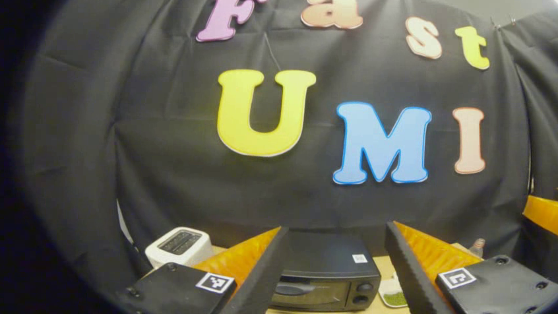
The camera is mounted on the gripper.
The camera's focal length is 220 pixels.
Locate the electric oven and estimate the distance from the camera (mm). (325, 282), 371 millimeters
